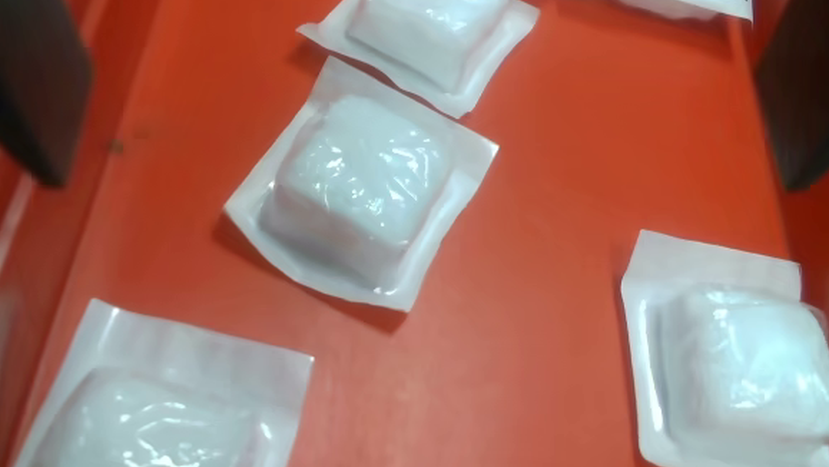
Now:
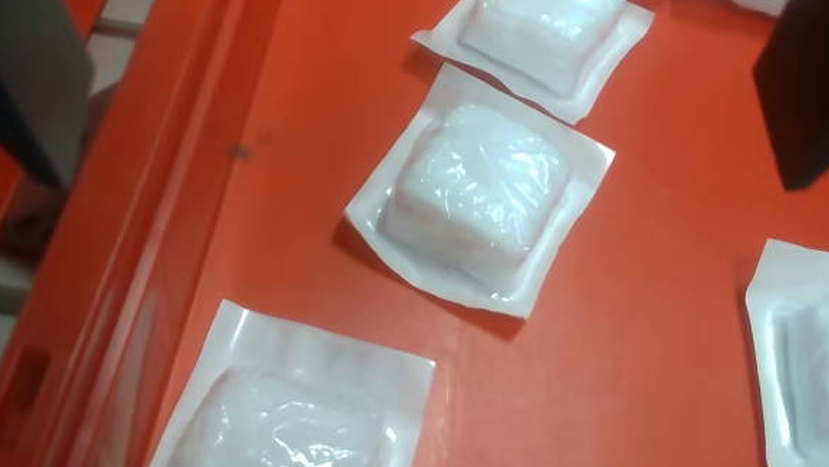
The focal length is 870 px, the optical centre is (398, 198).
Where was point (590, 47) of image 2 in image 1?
[475, 42]
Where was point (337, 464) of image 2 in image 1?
[204, 464]
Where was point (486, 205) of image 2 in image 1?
[365, 199]
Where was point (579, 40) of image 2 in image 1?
[463, 35]
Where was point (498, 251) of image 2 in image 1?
[378, 245]
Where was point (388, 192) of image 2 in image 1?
[270, 187]
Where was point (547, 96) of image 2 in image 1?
[434, 91]
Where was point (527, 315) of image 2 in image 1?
[409, 309]
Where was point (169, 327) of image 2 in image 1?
[31, 328]
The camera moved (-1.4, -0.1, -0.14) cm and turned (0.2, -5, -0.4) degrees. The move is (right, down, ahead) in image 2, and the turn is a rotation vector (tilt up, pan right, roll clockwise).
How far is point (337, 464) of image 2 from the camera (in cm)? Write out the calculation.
In image 1: (204, 464)
Lens distortion: small
With the camera's turn undone = (204, 464) rotated by (-0.2, 5, 0.4) degrees = (280, 462)
Shift in x = 280 − 337 = -57 px
Pixels from centre = 280 − 398 = -118 px
Depth = (focal length × move right − pixels from centre × move ahead) / shift = (870 × (-1.4) − (-118) × (-0.14)) / (-57) = (-1218 − 16.52) / (-57) = -1234.52 / (-57) = 21.7 cm
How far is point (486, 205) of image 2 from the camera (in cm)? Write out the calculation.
In image 1: (365, 199)
Lens distortion: small
With the camera's turn undone = (365, 199) rotated by (-0.2, 5, 0.4) degrees = (441, 202)
Shift in x = 441 − 486 = -45 px
Pixels from centre = 441 − 398 = 43 px
Depth = (focal length × move right − pixels from centre × move ahead) / shift = (870 × (-1.4) − 43 × (-0.14)) / (-45) = (-1218 − (-6.02)) / (-45) = -1211.98 / (-45) = 26.9 cm
